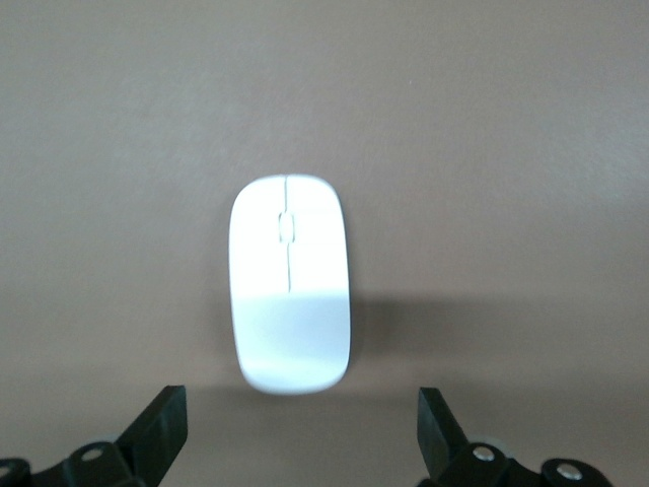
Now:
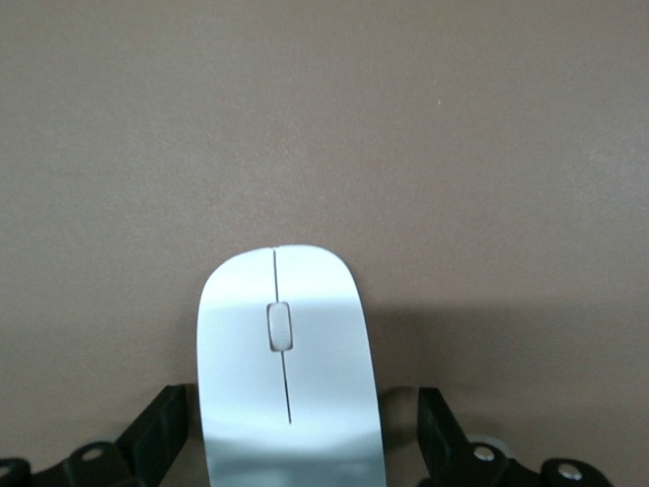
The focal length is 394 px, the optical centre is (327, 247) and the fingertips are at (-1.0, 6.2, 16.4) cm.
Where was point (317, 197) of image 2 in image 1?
[318, 145]
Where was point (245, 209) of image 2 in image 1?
[265, 149]
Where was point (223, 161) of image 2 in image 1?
[251, 114]
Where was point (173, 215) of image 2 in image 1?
[213, 150]
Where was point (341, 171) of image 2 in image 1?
[336, 127]
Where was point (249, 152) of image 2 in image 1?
[270, 108]
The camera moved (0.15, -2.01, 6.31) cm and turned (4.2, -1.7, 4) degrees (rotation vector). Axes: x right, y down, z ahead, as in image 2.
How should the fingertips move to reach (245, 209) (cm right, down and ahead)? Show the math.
Match in image 1: (265, 149)
Lens distortion: small
With the camera's turn undone = (265, 149) rotated by (-4.2, 1.7, -4) degrees = (272, 184)
Shift in x = 272 - 245 = 27 px
Pixels from centre = 272 - 327 = -55 px
Depth = (focal length * move right - pixels from centre * move ahead) / shift = (394 * 0.15 - (-55) * 6.31) / 27 = (59.1 - (-347.05)) / 27 = 406.15 / 27 = 15.0 cm
Right of the camera = (x - centre x) * depth / focal length = (245 - 327) * 15.0 / 394 = -3.1 cm
Down from the camera = (y - centre y) * depth / focal length = (209 - 247) * 15.0 / 394 = -1.4 cm
Offset = (right, down, depth) - fingertips = (-3.1, -1.4, 15.0) - (-1.0, 6.2, 16.4) = (-2.1, -7.6, -1.4) cm
If I closed now, would that point be between the fingertips? no
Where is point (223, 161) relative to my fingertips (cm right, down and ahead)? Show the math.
Match in image 1: (251, 114)
Lens distortion: small
With the camera's turn undone = (251, 114) rotated by (-4.2, 1.7, -4) degrees = (257, 151)
Shift in x = 257 - 223 = 34 px
Pixels from centre = 257 - 327 = -70 px
Depth = (focal length * move right - pixels from centre * move ahead) / shift = (394 * 0.15 - (-70) * 6.31) / 34 = (59.1 - (-441.7)) / 34 = 500.8 / 34 = 14.7 cm
Right of the camera = (x - centre x) * depth / focal length = (223 - 327) * 14.7 / 394 = -3.9 cm
Down from the camera = (y - centre y) * depth / focal length = (161 - 247) * 14.7 / 394 = -3.2 cm
Offset = (right, down, depth) - fingertips = (-3.9, -3.2, 14.7) - (-1.0, 6.2, 16.4) = (-2.9, -9.4, -1.7) cm
If I closed now, would that point be between the fingertips? no
